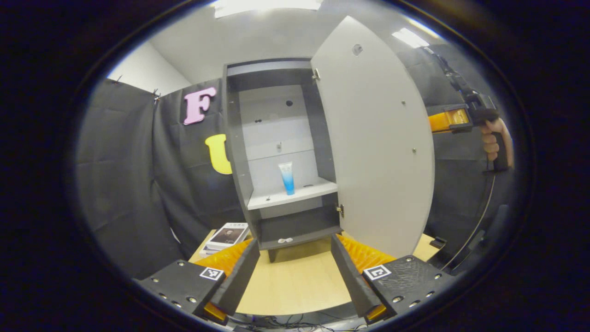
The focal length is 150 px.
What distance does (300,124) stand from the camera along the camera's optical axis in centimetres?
83.4

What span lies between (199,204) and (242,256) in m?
1.036

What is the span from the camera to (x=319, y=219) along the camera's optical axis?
708 millimetres

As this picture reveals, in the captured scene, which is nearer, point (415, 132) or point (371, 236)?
point (415, 132)

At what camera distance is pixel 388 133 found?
0.832ft

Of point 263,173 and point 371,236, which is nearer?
point 371,236

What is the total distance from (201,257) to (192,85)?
1.517 metres

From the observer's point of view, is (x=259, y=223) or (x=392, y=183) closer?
(x=392, y=183)

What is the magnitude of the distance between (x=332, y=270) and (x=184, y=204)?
1068 millimetres

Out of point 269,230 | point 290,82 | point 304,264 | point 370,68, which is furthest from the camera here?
point 290,82

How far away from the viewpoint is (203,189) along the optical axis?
2.952ft

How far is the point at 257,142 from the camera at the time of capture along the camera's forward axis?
79.3 cm

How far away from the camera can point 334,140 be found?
19.81 inches

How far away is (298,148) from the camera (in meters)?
0.836

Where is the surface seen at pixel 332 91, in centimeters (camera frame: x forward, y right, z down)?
(42.7, 12.9, -29.5)

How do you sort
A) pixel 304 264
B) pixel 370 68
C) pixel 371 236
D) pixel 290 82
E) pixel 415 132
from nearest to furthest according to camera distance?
pixel 415 132 < pixel 370 68 < pixel 371 236 < pixel 304 264 < pixel 290 82

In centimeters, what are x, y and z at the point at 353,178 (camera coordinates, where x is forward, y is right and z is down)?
(42.7, 18.4, 3.6)

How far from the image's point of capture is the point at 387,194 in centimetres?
28.8

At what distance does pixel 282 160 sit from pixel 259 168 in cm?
13.6

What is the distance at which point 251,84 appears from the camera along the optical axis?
645 mm

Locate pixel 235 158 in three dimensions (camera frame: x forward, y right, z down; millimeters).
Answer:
(486, -206, -40)

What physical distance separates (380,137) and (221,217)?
108.5cm

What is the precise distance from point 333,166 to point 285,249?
1.781 feet
